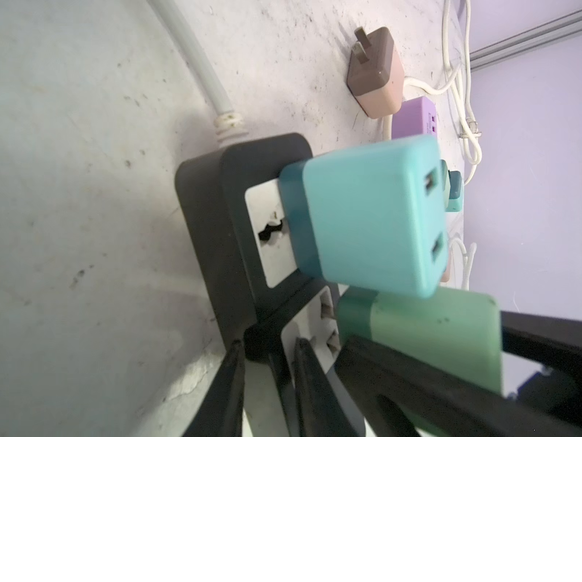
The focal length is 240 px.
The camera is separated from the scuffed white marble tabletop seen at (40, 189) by 6.3 centimeters.
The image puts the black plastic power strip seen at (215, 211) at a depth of 7.9 centimeters.
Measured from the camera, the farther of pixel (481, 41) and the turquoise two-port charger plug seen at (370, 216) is pixel (481, 41).
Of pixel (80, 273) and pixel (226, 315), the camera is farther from pixel (226, 315).
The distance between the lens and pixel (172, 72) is 9.0 centimeters.
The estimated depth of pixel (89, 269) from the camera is 7.1 centimeters.
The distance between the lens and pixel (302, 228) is 8.7 centimeters.
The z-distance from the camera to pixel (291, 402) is 9.2 centimeters.
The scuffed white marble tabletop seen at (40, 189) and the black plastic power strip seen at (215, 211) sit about 4.8 centimeters from each other.
